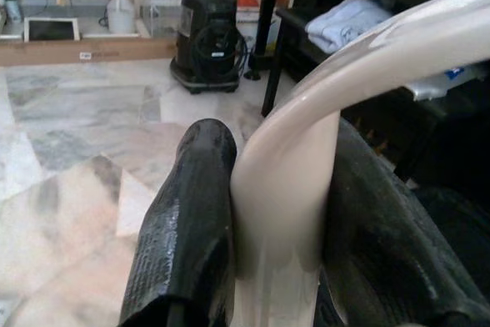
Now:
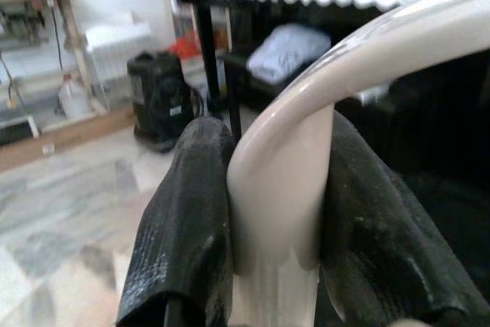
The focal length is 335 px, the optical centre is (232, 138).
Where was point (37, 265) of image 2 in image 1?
[51, 159]
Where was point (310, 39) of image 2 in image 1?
[378, 19]
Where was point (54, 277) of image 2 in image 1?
[65, 174]
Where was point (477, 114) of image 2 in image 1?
out of view
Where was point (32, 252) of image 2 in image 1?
[49, 146]
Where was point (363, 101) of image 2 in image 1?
[416, 96]
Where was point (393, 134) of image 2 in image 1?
[433, 141]
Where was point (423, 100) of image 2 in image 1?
[477, 116]
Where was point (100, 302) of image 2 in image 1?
[100, 210]
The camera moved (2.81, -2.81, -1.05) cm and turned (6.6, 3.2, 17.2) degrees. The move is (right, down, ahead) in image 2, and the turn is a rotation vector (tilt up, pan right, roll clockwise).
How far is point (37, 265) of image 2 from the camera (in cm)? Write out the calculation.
Same point in image 1: (51, 159)
Lens distortion: small
Without the rotation = (51, 159) rotated by (-6.6, -3.2, -17.2) degrees = (43, 258)
Shift in y = 258 − 265 = -7 px, too small to triangulate
Estimated depth ≈ 107.9 cm
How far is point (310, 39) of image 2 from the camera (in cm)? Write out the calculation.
Same point in image 1: (378, 19)
Lens distortion: small
Without the rotation = (378, 19) rotated by (-6.6, -3.2, -17.2) degrees = (318, 30)
Shift in y = 30 − 39 = -9 px, too small to triangulate
Estimated depth ≈ 108.4 cm
